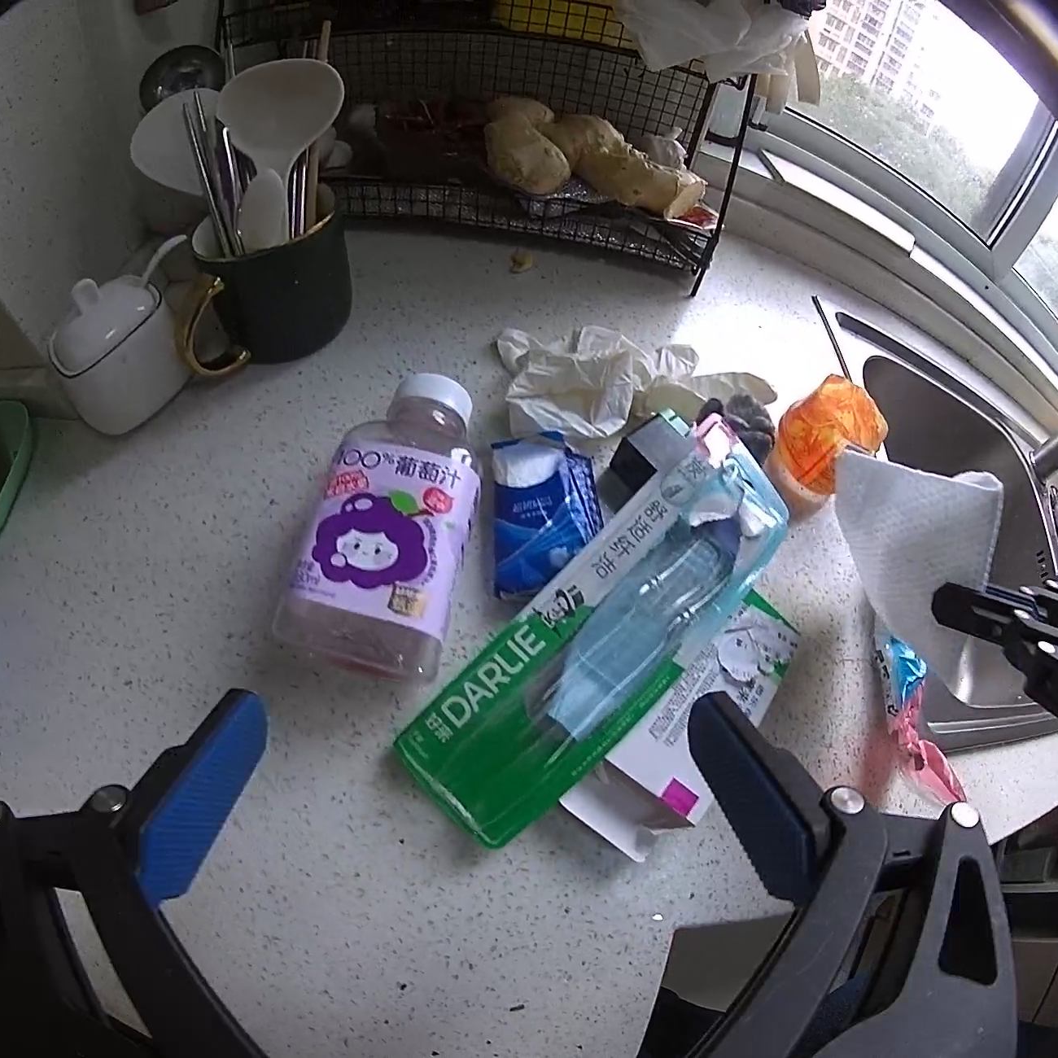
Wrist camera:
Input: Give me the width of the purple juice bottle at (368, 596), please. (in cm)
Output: 6 centimeters.
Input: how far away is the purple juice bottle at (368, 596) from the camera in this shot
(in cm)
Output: 18 centimeters.
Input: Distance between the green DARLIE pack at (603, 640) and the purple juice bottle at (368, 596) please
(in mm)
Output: 98 millimeters.
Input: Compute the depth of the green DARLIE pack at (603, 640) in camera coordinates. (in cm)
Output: 20 centimeters.
